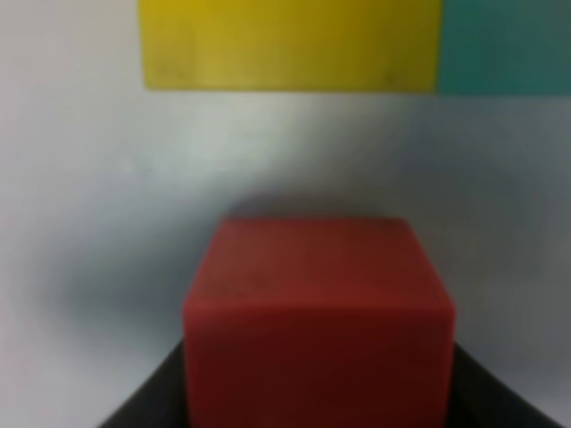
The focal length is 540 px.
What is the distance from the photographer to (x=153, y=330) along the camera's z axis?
0.439ft

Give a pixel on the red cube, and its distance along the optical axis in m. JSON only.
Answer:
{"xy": [317, 311], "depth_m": 0.089}

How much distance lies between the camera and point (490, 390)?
0.105m

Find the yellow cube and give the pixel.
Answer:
(291, 45)

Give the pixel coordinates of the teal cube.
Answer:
(504,45)

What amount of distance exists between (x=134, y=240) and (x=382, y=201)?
0.057 metres

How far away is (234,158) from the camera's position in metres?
0.121

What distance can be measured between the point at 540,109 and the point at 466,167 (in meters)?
0.018

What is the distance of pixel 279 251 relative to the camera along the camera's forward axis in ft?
0.349

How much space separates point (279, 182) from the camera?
0.398ft

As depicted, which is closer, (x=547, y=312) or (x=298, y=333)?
(x=298, y=333)

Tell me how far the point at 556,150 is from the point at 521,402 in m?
0.050

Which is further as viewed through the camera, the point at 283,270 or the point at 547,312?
the point at 547,312

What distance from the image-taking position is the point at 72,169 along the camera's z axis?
124 millimetres

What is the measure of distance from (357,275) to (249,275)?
19mm

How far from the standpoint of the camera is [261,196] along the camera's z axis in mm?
123

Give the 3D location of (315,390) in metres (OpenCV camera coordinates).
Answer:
(0.005, 0.030, 0.094)

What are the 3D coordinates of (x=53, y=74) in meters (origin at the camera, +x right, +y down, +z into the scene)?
(-0.050, -0.030, 0.117)

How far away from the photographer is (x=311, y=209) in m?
0.123

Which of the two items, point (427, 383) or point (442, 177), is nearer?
point (427, 383)
